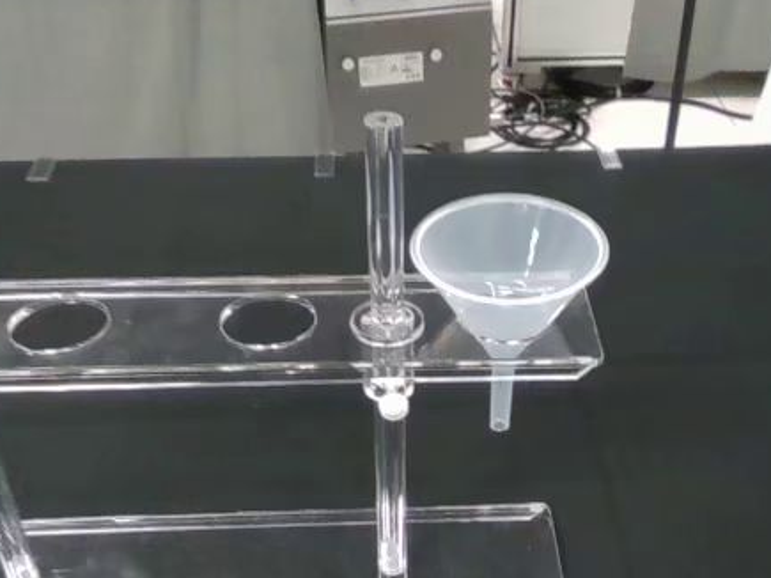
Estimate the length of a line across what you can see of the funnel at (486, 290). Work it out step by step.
True span ≈ 7.2 cm
Edge pixels: (412, 245), (548, 327)
Span in the image = √((548 − 412)² + (327 − 245)²) = 159 px
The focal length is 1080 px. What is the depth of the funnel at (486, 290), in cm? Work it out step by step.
Distance = focal length × true span / span in the image = 1080 × 7.2 / 159 = 48.9 cm
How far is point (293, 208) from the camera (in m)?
0.957
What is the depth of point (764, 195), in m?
0.988
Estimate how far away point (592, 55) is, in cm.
246.9
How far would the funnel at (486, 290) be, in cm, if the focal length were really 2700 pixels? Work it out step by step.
Distance = focal length × true span / span in the image = 2700 × 7.2 / 159 = 122.3 cm
